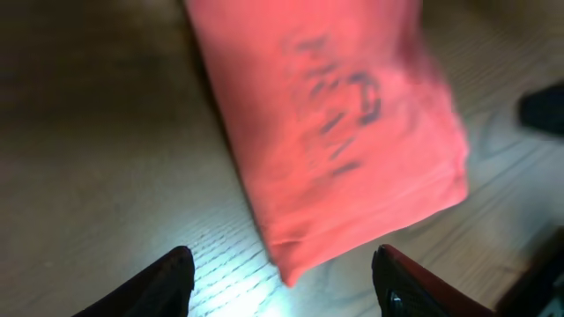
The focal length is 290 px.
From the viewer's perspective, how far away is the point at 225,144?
0.21 meters

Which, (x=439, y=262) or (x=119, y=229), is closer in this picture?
(x=119, y=229)

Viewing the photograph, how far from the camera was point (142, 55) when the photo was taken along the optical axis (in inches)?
7.49

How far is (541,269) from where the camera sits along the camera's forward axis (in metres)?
0.35

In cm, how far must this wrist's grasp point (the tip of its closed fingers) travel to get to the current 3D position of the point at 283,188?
11.5

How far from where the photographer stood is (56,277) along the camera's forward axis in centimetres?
17.3

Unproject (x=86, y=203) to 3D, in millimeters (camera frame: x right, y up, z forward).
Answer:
(-124, -28, 179)

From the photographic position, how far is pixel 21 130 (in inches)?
6.56

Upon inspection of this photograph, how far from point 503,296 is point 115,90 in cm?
44.0

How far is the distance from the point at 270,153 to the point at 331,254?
0.316 ft

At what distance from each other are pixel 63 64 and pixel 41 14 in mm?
31

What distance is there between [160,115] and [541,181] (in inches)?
17.32

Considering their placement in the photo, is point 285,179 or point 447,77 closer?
point 285,179

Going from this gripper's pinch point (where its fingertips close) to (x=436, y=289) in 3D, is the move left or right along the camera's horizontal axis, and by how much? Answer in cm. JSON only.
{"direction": "right", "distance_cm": 3.6}

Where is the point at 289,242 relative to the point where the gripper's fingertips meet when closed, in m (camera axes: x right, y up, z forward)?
(0.005, -0.028, 0.118)

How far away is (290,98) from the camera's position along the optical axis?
202mm

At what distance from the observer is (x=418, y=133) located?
0.24 meters

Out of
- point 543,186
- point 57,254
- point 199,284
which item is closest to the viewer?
point 57,254

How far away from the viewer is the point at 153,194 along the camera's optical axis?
193mm

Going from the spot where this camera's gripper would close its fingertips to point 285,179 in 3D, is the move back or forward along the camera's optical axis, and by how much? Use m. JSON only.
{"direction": "forward", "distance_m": 0.114}

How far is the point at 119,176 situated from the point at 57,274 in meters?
0.07

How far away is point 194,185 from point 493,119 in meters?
0.33

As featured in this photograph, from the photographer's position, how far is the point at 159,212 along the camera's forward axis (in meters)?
0.20

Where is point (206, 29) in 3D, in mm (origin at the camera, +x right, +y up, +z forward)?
(-50, 85, 186)

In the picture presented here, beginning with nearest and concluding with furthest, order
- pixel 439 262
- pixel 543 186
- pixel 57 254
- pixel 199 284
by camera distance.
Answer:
pixel 57 254
pixel 199 284
pixel 439 262
pixel 543 186

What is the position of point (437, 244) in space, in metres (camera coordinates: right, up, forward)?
(0.156, -0.087, 0.289)

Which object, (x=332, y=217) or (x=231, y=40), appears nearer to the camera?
(x=231, y=40)
